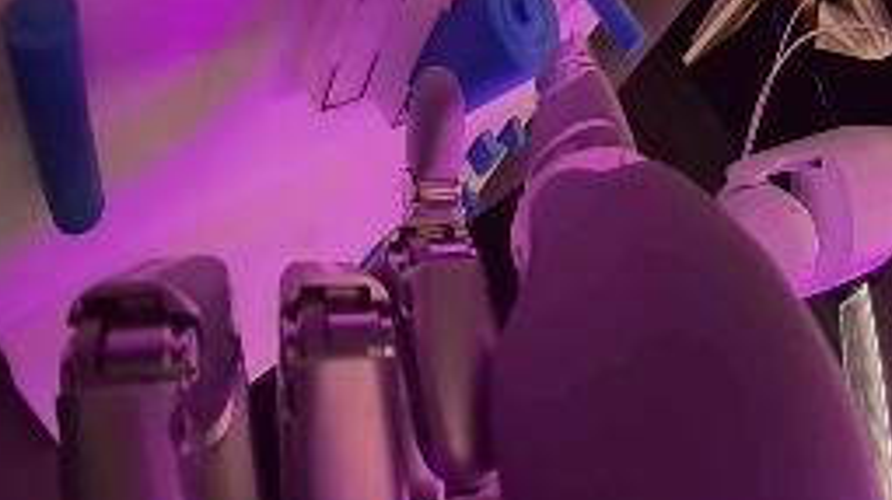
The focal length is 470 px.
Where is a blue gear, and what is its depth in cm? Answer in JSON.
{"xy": [501, 26], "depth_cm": 13.6}
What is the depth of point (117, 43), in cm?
7.7
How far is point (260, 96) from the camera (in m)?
0.130
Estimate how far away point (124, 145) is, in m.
0.096
